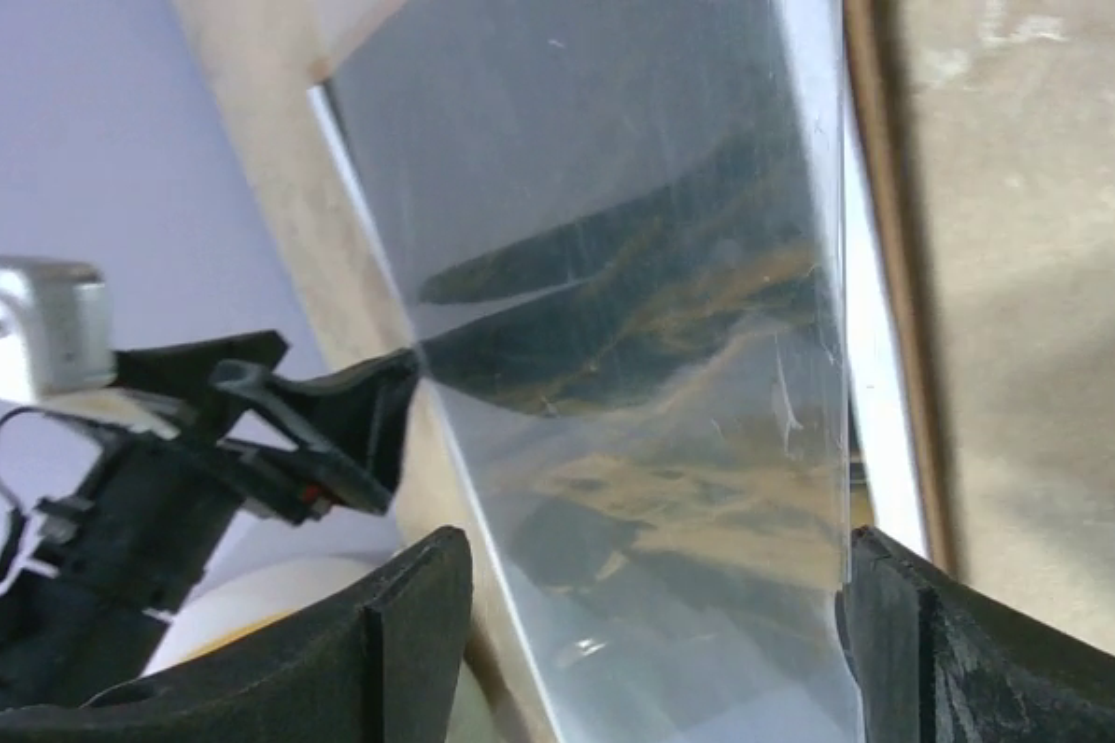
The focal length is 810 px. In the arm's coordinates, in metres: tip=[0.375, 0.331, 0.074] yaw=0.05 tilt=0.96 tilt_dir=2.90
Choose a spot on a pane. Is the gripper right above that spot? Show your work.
Pane: at (592, 140)
Spot straight below the gripper: (853, 445)
Offset right in the image ≈ -0.094 m
Offset up in the image ≈ 0.042 m
Image right, in the arm's axes = (cos(yaw), sin(yaw)) = (cos(0.05), sin(0.05)) = (0.999, 0.050)
Image up, in the arm's axes = (-sin(yaw), cos(yaw)) = (-0.050, 0.999)
Move = offset right × image right + offset up × image up = -0.094 × (0.999, 0.050) + 0.042 × (-0.050, 0.999) = (-0.096, 0.037) m
New position = tip + move = (0.375, 0.331) + (-0.096, 0.037) = (0.279, 0.368) m
Length of the move = √((-0.096)² + 0.037²) = 0.103 m
Lined up (within 0.02 m)? 0.103 ≥ 0.02, so no
